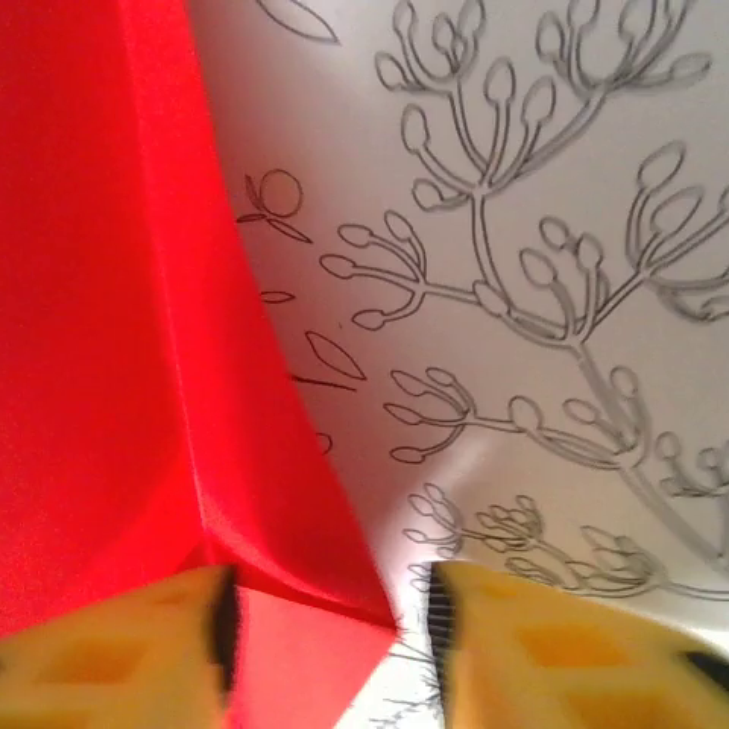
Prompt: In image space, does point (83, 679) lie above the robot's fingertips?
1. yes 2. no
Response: 2

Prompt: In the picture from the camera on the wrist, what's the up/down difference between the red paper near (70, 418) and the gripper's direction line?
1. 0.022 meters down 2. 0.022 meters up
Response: 2

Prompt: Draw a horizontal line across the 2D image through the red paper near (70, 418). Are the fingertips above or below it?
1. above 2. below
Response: 2

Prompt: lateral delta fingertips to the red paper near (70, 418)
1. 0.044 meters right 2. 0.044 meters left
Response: 2

